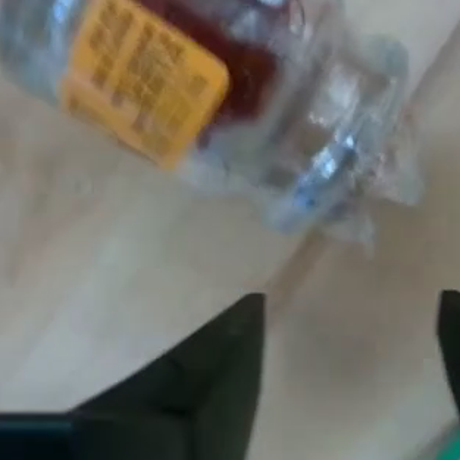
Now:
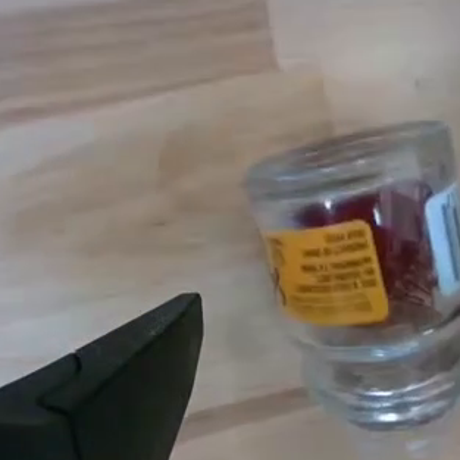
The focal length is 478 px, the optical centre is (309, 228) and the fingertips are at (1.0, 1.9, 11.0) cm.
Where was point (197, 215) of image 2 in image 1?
[62, 163]
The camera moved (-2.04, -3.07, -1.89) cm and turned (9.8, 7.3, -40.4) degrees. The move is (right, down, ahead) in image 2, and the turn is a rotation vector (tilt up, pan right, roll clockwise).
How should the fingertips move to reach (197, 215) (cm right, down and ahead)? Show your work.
Same point in image 1: (62, 163)
Lens distortion: small
With the camera's turn undone = (62, 163) rotated by (-9.8, -7.3, 40.4) degrees = (75, 68)
Shift in y = 68 - 215 = -147 px
Pixels from centre = 68 - 228 = -160 px
Depth = (focal length * move down - pixels from centre * move ahead) / shift = (478 * (-3.07) - (-160) * (-1.89)) / (-147) = (-1467.46 - 302.4) / (-147) = -1769.86 / (-147) = 12.0 cm
Right of the camera = (x - centre x) * depth / focal length = (197 - 309) * 12.0 / 478 = -2.8 cm
Down from the camera = (y - centre y) * depth / focal length = (215 - 228) * 12.0 / 478 = -0.3 cm
From the fingertips = (right, down, depth) - fingertips = (-2.8, -0.3, 12.0) - (1.0, 1.9, 11.0) = (-3.8, -2.2, 1.0) cm
Between the fingers? no
